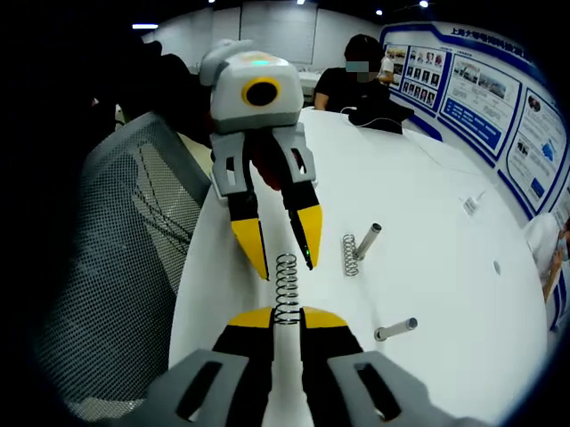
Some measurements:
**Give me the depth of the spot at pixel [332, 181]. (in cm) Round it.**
roughly 32cm

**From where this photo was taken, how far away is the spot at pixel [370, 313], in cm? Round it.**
roughly 17cm

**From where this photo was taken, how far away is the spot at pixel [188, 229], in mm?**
roughly 250mm

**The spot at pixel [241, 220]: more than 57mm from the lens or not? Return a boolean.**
true

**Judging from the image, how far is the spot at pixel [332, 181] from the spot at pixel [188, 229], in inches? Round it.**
roughly 10in

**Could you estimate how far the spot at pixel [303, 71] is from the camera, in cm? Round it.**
roughly 252cm

